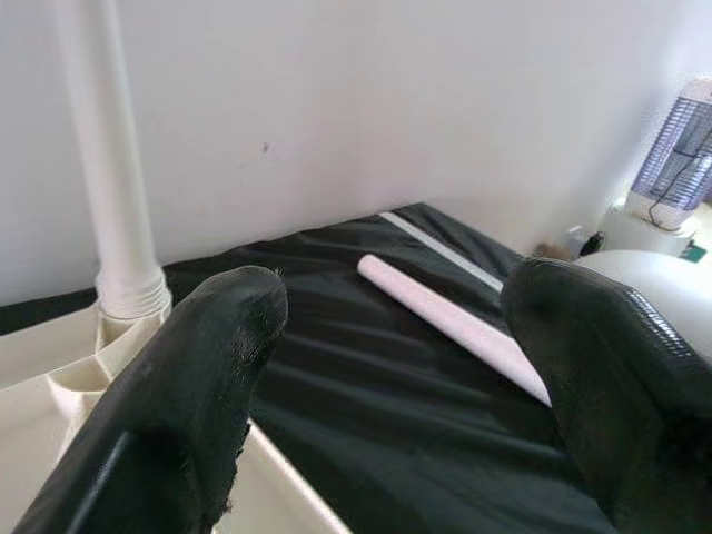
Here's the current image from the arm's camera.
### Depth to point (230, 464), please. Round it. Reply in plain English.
From where the picture was taken, point (230, 464) is about 7 cm away.

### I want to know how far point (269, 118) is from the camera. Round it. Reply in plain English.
From the lens, point (269, 118) is about 50 cm away.

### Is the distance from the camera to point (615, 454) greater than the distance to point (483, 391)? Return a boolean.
false

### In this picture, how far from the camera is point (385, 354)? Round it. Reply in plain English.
Measured from the camera, point (385, 354) is 44 cm away.

